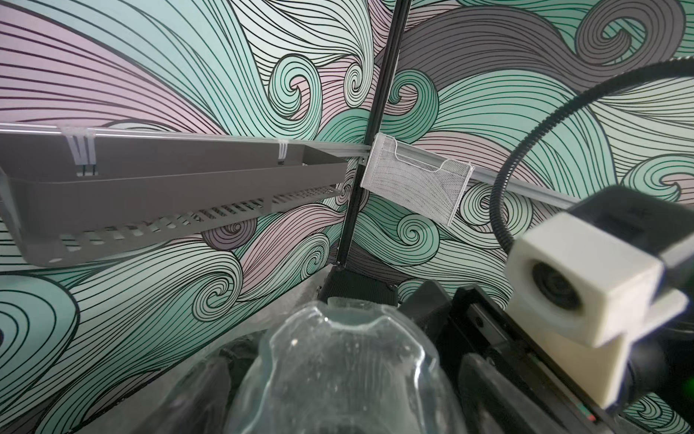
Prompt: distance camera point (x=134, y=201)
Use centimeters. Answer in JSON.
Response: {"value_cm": 20.0}

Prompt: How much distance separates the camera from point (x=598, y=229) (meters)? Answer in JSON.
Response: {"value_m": 0.084}

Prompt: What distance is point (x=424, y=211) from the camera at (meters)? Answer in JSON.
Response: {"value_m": 0.673}

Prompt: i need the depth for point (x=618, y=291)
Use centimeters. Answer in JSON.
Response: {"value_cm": 7.1}

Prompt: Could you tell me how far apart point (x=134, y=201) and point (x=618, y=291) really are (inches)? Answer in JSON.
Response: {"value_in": 11.1}

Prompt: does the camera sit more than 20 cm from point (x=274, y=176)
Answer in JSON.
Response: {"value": true}

